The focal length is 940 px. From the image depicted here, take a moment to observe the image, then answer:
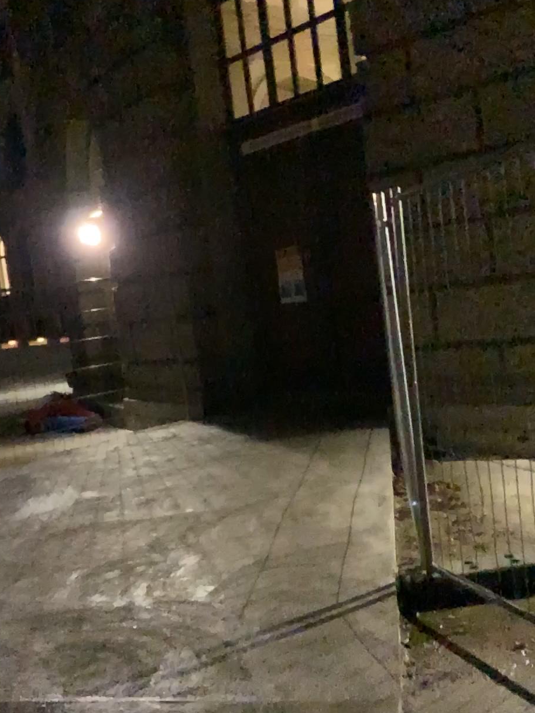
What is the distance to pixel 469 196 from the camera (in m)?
3.82

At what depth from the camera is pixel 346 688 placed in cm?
350

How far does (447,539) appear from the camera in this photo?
4.43 metres

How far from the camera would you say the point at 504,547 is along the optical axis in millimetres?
3822

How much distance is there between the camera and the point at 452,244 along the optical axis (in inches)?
158

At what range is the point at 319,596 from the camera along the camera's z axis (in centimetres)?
443

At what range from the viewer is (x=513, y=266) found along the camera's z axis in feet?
11.6

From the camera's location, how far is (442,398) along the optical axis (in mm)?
4235

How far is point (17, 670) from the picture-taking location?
393 cm
